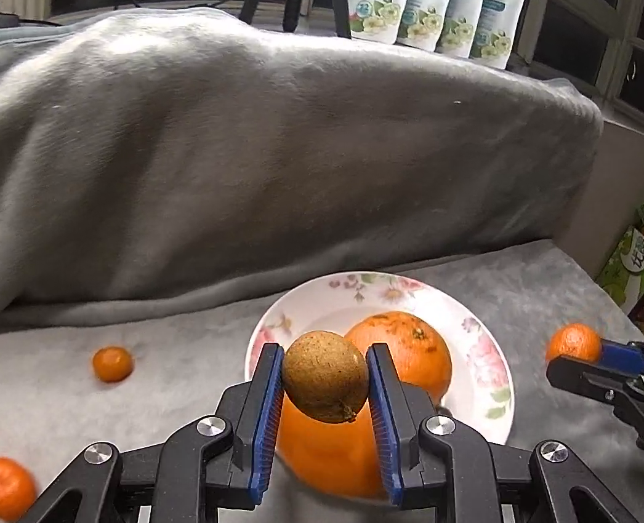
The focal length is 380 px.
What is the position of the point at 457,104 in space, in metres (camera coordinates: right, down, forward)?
(0.109, -0.126, 0.273)

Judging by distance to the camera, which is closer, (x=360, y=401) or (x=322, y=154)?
(x=360, y=401)

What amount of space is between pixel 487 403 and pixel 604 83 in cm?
196.2

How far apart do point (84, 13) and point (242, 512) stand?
3.444 feet

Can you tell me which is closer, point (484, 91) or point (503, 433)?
point (503, 433)

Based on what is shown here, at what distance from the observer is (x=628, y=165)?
463 millimetres

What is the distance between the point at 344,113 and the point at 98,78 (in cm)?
16.1

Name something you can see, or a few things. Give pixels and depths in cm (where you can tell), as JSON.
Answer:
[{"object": "flowered plate", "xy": [487, 359], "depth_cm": 25.0}, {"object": "small tangerine", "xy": [112, 363], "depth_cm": 21.7}, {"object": "small brown fruit", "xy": [326, 375], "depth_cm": 10.2}, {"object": "bigger tangerine", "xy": [4, 488]}, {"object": "grey blanket", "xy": [24, 402], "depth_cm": 18.9}]

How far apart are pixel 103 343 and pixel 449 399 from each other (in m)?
0.253

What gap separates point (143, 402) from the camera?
21.6 cm

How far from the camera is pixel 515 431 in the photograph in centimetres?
22.9

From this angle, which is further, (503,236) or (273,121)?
(503,236)

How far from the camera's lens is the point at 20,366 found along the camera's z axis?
0.207 meters

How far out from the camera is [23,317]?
23.1 centimetres

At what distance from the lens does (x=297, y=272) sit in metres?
0.325

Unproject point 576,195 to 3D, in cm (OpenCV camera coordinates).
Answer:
(34.3, -8.8, 42.2)

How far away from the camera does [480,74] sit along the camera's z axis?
27.3 cm

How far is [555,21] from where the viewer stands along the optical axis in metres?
1.064
